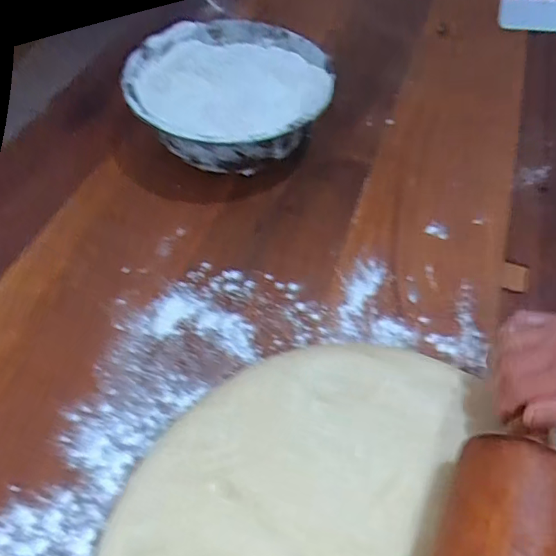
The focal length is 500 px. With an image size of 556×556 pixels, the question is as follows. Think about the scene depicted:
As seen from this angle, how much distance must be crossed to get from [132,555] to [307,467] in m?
0.129

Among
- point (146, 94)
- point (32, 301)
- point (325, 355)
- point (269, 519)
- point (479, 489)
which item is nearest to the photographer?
point (479, 489)

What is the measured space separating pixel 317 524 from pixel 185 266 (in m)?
0.264

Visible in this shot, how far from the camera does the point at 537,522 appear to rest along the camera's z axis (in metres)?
0.275

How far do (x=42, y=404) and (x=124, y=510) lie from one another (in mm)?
123

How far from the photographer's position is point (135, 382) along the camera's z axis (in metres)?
0.424

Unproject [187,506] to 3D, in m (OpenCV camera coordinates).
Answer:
(-0.062, 0.156, 0.343)

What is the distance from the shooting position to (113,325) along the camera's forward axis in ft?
1.488

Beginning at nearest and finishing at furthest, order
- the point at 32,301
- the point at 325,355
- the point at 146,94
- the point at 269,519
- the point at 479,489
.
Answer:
the point at 479,489 < the point at 269,519 < the point at 325,355 < the point at 32,301 < the point at 146,94

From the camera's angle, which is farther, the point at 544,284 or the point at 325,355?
the point at 544,284

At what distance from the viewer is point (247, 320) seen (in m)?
0.461

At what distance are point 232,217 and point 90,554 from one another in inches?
12.91

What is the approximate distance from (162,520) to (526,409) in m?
0.252

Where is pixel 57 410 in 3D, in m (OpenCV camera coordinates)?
(-0.179, 0.108, 0.409)

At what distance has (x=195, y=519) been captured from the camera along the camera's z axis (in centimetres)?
33.8

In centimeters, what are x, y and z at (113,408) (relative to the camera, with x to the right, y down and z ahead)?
(-13.4, 10.6, 41.0)

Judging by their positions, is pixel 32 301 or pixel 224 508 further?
pixel 32 301

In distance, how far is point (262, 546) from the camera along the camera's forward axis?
0.334m

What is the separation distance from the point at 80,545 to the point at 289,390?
182 millimetres

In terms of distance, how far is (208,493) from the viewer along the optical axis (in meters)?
0.349

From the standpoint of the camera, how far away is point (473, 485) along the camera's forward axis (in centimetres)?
29.6

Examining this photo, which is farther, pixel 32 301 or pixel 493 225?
pixel 493 225

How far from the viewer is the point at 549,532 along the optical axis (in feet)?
0.890
